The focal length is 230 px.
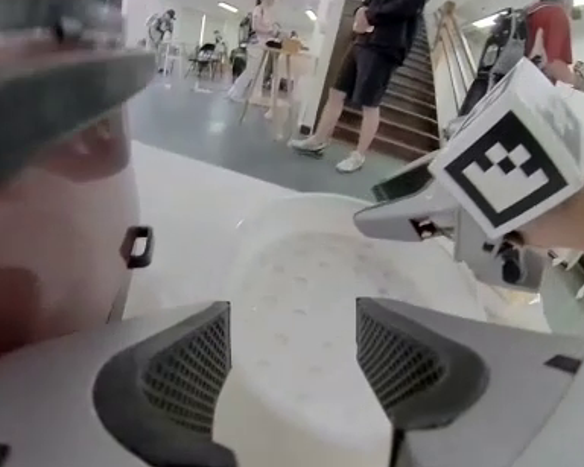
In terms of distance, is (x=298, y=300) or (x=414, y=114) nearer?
(x=298, y=300)

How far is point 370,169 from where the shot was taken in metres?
1.835

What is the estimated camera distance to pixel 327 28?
1414 millimetres

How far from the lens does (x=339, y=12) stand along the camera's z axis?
1.291 meters

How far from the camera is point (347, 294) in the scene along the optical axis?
22.3cm

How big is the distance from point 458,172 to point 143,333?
167mm

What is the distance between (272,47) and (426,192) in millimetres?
1738

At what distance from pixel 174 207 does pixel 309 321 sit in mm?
199

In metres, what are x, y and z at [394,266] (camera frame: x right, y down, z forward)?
(0.115, 0.041, 0.251)

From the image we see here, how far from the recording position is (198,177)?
317 millimetres

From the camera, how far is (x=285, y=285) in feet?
0.713

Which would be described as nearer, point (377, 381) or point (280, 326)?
point (377, 381)

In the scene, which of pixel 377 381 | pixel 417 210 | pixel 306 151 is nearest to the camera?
pixel 377 381

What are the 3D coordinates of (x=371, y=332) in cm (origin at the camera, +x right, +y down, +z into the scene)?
(3.6, 4.7, 10.3)

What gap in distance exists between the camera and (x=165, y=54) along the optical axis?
341.4 cm

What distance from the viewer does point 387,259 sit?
0.255 meters

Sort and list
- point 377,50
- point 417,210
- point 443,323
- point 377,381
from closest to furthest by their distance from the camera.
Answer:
point 443,323
point 377,381
point 417,210
point 377,50

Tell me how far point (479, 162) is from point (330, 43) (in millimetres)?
2095

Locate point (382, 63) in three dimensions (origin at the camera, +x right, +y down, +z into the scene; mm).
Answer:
(638, -1147, 1230)

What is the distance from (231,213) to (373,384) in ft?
0.746

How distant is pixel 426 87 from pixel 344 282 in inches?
128.49

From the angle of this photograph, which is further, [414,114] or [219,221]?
[414,114]

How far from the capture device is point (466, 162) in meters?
0.103
